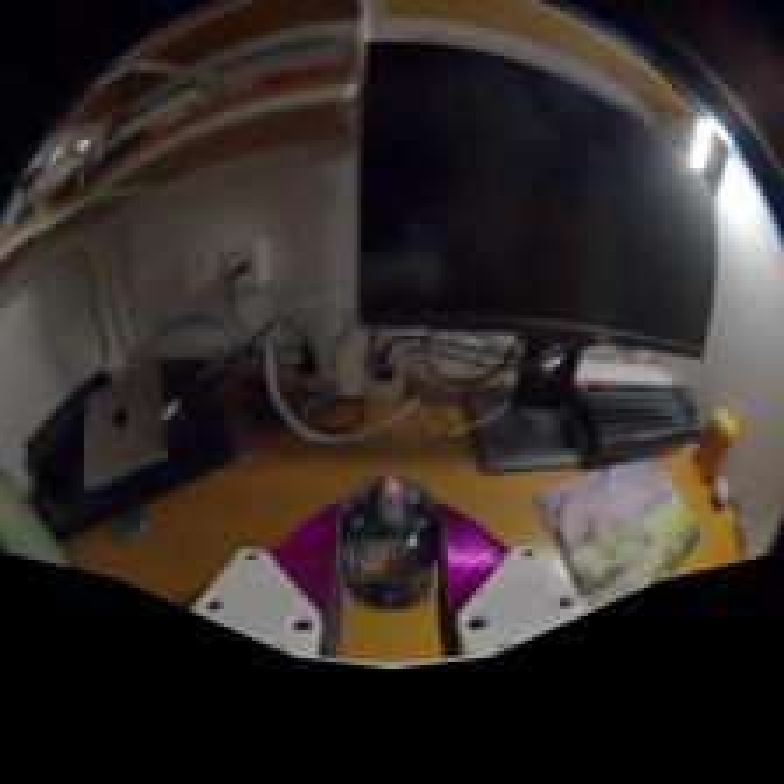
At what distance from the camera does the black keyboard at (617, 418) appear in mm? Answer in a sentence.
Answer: Its depth is about 369 mm.
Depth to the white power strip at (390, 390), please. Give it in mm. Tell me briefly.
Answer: Around 497 mm.
